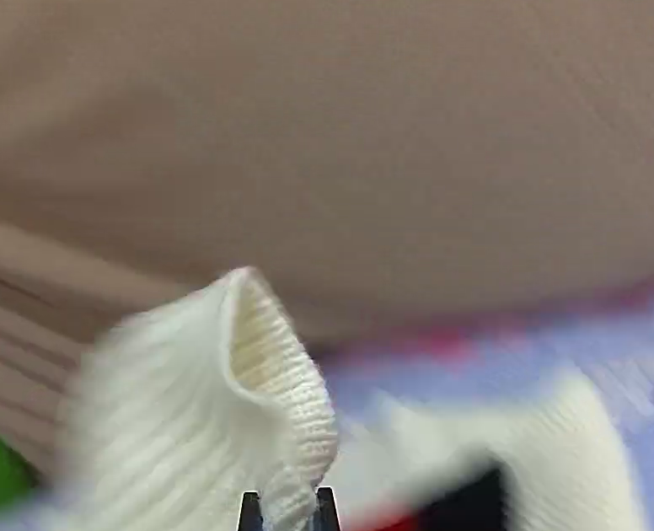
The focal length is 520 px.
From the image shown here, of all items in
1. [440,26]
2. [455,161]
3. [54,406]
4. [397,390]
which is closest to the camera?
[440,26]

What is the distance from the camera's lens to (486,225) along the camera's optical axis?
33.0 cm

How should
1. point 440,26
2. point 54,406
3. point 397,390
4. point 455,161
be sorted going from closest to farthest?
1. point 440,26
2. point 455,161
3. point 397,390
4. point 54,406

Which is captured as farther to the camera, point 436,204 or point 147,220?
point 147,220

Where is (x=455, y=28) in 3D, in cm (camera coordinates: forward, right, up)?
(27.2, 7.4, 13.9)

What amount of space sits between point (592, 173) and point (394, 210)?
0.430 feet

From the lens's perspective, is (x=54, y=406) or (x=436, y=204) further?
(x=54, y=406)

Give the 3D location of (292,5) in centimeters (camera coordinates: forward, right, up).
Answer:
(27.6, -1.7, 15.2)

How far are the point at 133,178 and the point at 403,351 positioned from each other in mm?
240

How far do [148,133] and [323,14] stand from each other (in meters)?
0.134

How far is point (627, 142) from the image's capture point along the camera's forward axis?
282 millimetres

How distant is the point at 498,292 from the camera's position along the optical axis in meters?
0.361

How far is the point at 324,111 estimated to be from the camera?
305 mm

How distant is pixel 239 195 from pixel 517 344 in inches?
8.52

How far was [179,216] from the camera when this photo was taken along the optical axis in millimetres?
358

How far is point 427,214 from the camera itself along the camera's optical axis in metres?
0.333

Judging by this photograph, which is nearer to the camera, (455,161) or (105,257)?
(455,161)

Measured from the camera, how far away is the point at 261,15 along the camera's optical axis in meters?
0.280

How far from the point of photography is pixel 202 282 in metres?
0.394

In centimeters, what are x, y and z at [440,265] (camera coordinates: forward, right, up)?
(35.5, 7.7, 0.2)

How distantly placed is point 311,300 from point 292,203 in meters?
0.085

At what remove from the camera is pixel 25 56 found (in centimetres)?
29.5

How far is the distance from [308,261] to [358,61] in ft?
0.474
